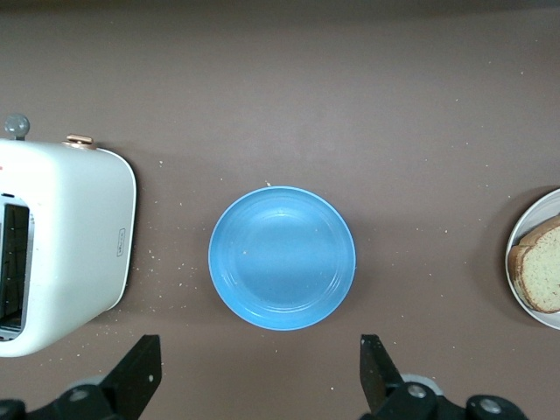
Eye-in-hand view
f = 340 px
How far laterally do the gripper fingers have to travel to be aligned with the toaster? -> From here, 20.5 cm left.
Is the bread slice located at the right of the gripper, in this picture? (yes/no) -> Yes
Project the fingertip-to-blue plate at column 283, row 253 vector onto the approach axis: how long is it? -> About 30.7 cm.
For the toaster, give the up-or-down offset from the gripper's boresight in the wrist image. -> That's 6.9 cm up, gripper frame.
Given the gripper's current pointing direction, how far ahead of the fingertips is the bread slice? -> Approximately 25.8 cm.
What is the lateral distance, with direction, from the gripper tips to the blue plate? -> It's 1.0 cm right.
how far ahead along the gripper direction is the toaster -> Around 17.9 cm forward.
